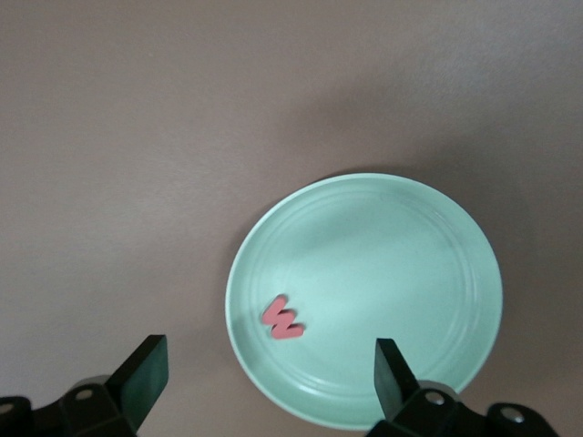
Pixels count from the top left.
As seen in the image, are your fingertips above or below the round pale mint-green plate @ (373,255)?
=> Below
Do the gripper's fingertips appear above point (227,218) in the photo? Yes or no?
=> No
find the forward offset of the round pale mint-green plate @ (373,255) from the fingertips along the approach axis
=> ~0.109 m
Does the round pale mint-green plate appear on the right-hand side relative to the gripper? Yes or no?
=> Yes
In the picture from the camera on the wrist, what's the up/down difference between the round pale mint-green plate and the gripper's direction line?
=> 0.028 m up
